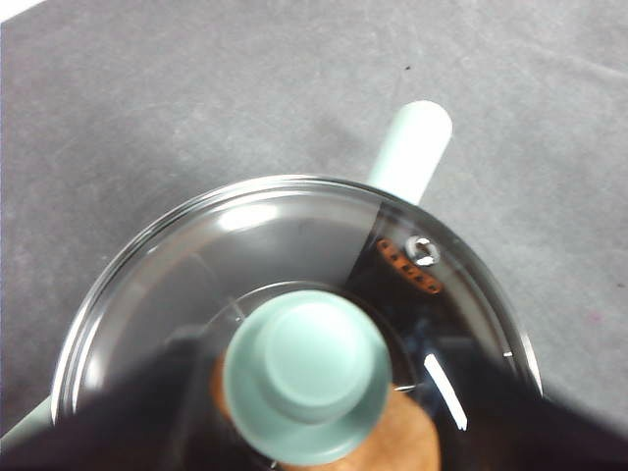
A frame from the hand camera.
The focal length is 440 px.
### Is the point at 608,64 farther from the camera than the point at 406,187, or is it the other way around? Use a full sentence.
Comparing the point at 608,64 with the point at 406,187, the object at greater depth is the point at 608,64.

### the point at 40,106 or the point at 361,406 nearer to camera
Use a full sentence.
Looking at the point at 40,106 and the point at 361,406, the camera sits closer to the point at 361,406.

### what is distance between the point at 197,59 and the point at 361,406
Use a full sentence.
The straight-line distance between the point at 197,59 and the point at 361,406 is 0.355 metres.

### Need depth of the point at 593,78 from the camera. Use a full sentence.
Measured from the camera, the point at 593,78 is 0.425 metres away.

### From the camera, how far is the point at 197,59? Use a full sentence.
In this image, the depth of the point at 197,59 is roughly 0.390 metres.

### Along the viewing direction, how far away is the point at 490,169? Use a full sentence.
The distance from the camera to the point at 490,169 is 0.371 metres.

